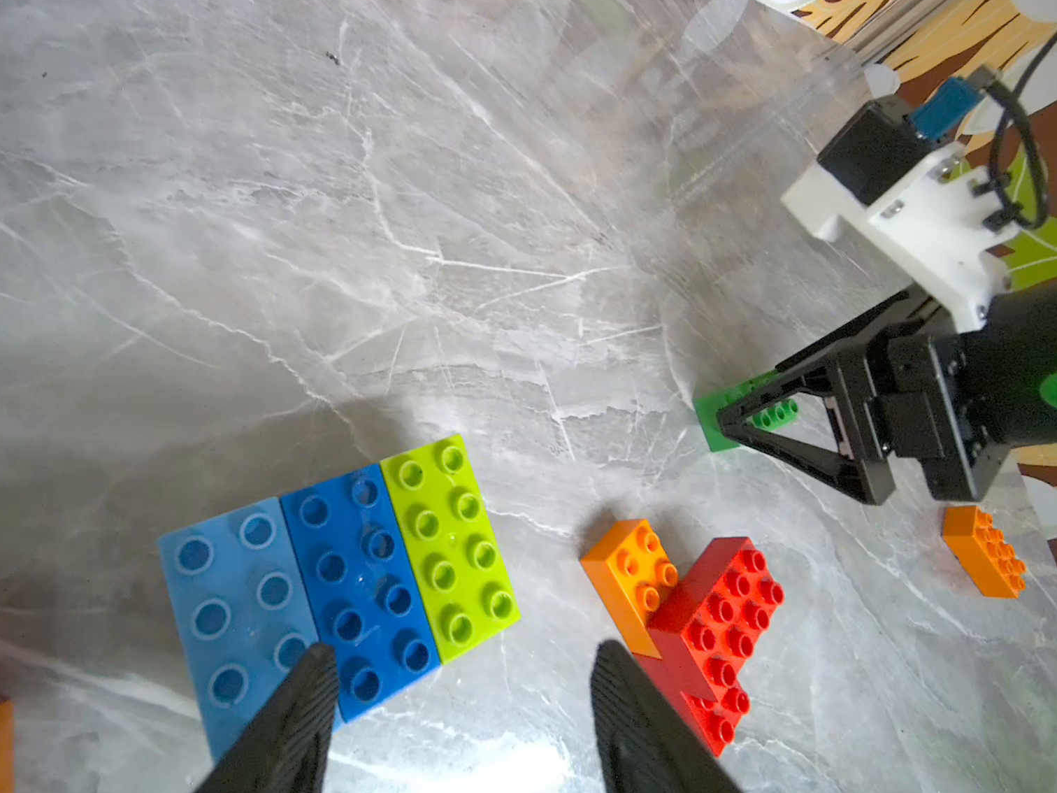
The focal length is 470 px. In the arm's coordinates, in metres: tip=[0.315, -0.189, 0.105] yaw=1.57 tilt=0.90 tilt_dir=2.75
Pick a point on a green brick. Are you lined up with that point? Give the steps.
Green brick: pixel (464, 585)
Spot straight below the gripper: (387, 641)
Error right in the image ≈ 0.025 m
Error up in the image ≈ 0.015 m
Image right, in the arm's axes = (cos(yaw), sin(yaw)) = (cos(1.57), sin(1.57)) = (0.001, 1.000)
Image up, in the arm's axes = (-sin(yaw), cos(yaw)) = (-1.000, 0.001)
Move = error right × image right + error up × image up = 0.025 × (0.001, 1.000) + 0.015 × (-1.000, 0.001) = (-0.015, 0.025) m
New position = tip + move = (0.315, -0.189) + (-0.015, 0.025) = (0.300, -0.164) m
Length of the move = √((-0.015)² + 0.025²) = 0.029 m
Lined up (within 0.02 m)? 0.029 ≥ 0.02, so no
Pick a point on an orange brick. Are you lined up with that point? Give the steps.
Orange brick: pixel (632, 573)
Spot straight below the gripper: (387, 641)
Error right in the image ≈ 0.118 m
Error up in the image ≈ 0.019 m
Image right, in the arm's axes = (cos(yaw), sin(yaw)) = (cos(1.57), sin(1.57)) = (0.001, 1.000)
Image up, in the arm's axes = (-sin(yaw), cos(yaw)) = (-1.000, 0.001)
Move = error right × image right + error up × image up = 0.118 × (0.001, 1.000) + 0.019 × (-1.000, 0.001) = (-0.019, 0.118) m
New position = tip + move = (0.315, -0.189) + (-0.019, 0.118) = (0.296, -0.071) m
Length of the move = √((-0.019)² + 0.118²) = 0.120 m
Lined up (within 0.02 m)? 0.120 ≥ 0.02, so no
